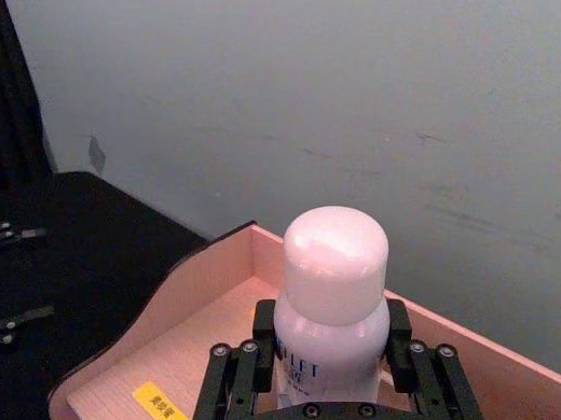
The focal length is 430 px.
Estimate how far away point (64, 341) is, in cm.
43.0
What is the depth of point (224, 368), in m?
0.132
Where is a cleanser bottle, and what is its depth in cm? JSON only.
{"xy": [330, 310], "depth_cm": 13.1}
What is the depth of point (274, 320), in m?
0.147
